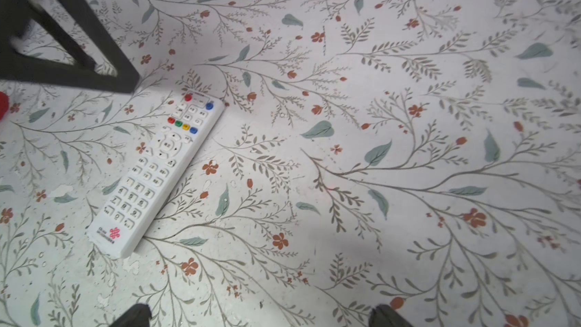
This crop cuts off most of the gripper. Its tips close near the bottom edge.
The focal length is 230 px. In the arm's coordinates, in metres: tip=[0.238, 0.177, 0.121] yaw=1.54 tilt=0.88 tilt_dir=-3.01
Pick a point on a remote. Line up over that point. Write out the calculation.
Remote: at (123, 220)
Where the gripper would land: (285, 302)
Error right in the image ≈ -0.150 m
Error up in the image ≈ 0.068 m
Image right, in the arm's axes = (cos(yaw), sin(yaw)) = (cos(1.54), sin(1.54)) = (0.031, 1.000)
Image up, in the arm's axes = (-sin(yaw), cos(yaw)) = (-1.000, 0.031)
Move = error right × image right + error up × image up = -0.150 × (0.031, 1.000) + 0.068 × (-1.000, 0.031) = (-0.073, -0.148) m
New position = tip + move = (0.238, 0.177) + (-0.073, -0.148) = (0.165, 0.029) m
Distance to move = √((-0.073)² + (-0.148)²) = 0.165 m
Lined up to begin with (within 0.02 m)? 0.165 ≥ 0.02, so no
